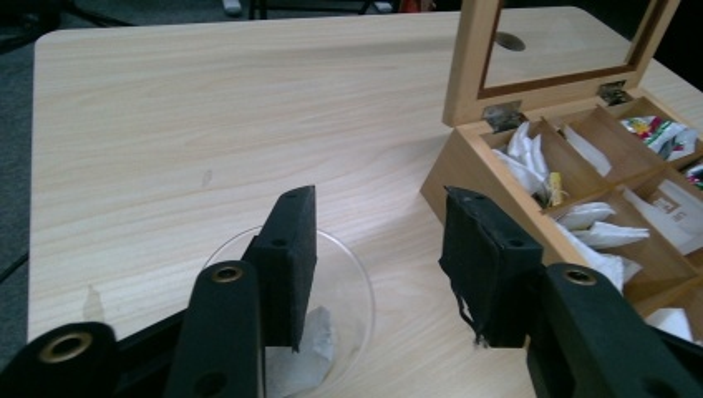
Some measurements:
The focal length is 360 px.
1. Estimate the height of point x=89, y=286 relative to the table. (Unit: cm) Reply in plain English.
Point x=89, y=286 is 0.0 centimetres above the table.
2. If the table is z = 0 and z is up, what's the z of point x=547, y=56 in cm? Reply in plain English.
Point x=547, y=56 is 10.3 centimetres above the table.
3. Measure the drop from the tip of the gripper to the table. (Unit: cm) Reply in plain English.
The tool tip's height over the table is 13.9 centimetres.
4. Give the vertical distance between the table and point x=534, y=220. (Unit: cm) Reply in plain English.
Relative to the table, the height of point x=534, y=220 is 7.4 centimetres.
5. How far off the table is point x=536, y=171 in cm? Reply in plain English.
Relative to the table, the height of point x=536, y=171 is 7.5 centimetres.
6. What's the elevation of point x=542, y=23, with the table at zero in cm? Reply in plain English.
Point x=542, y=23 is 12.4 centimetres above the table.
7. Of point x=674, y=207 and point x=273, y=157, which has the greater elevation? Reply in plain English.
The one that's higher is point x=674, y=207.
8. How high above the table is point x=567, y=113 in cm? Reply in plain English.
Relative to the table, the height of point x=567, y=113 is 7.4 centimetres.
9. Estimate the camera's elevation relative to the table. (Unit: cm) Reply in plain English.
The camera is 23.1 centimetres above the table.
